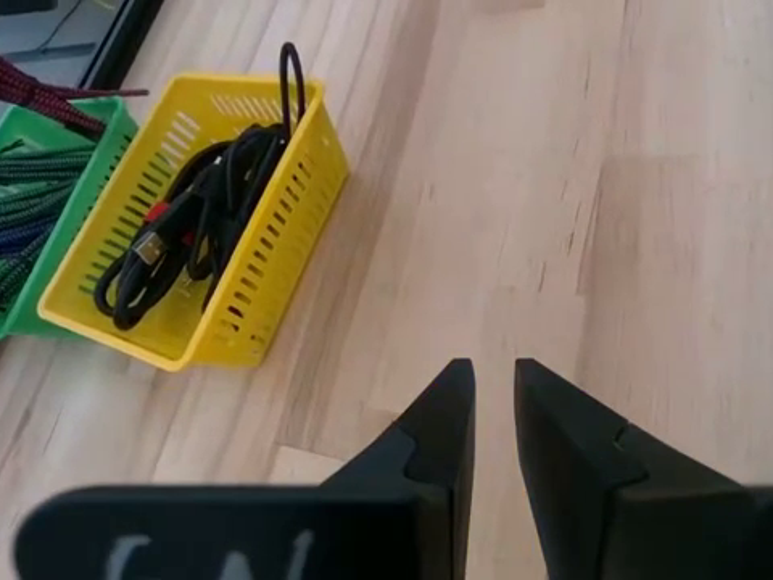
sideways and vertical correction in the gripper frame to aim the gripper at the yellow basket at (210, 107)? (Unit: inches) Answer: 5.9 in to the left, then 2.2 in up
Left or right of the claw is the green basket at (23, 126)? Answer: Left
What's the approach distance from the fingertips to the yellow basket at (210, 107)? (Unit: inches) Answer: 8.9 in
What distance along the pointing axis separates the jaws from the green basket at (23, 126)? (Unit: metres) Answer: 0.271 m
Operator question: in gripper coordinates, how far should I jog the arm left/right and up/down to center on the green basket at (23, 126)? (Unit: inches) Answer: 11.8 in to the left, then 1.7 in up
